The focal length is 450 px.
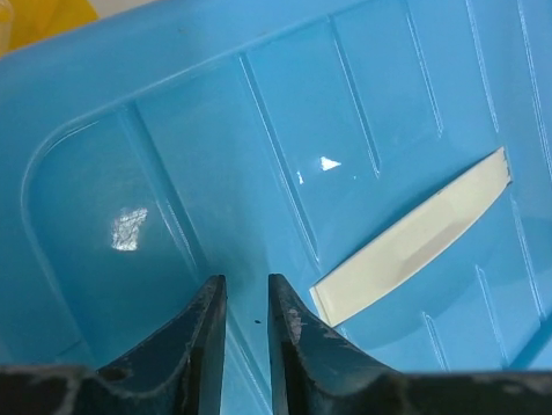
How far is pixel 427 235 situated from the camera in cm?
20.4

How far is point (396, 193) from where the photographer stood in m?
0.195

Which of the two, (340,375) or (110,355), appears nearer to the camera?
(340,375)

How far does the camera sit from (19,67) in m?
0.109

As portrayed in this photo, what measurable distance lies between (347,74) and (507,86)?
0.112m

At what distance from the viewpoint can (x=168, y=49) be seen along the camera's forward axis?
129mm

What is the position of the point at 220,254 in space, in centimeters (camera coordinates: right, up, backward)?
(-1.8, -1.5, -14.7)

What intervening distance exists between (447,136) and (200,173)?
126 millimetres

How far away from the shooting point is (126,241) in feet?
0.426

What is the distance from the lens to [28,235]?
11.0cm

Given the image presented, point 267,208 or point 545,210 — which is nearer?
point 267,208

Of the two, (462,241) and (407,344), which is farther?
(462,241)

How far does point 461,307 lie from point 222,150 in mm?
146

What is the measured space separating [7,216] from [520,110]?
0.247m

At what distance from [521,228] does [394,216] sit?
0.102 metres

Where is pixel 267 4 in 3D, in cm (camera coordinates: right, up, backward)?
(-0.3, 6.6, -14.9)

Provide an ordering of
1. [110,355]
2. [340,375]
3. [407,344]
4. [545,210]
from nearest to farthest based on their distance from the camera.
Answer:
[340,375] → [110,355] → [407,344] → [545,210]

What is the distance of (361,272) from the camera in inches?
7.15

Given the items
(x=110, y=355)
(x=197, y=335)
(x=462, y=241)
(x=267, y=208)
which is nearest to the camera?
(x=197, y=335)

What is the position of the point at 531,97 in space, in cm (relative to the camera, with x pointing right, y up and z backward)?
(13.9, 6.0, -25.5)

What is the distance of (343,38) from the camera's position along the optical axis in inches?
6.79

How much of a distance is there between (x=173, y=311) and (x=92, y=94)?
2.64 inches

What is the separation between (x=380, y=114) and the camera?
188 mm
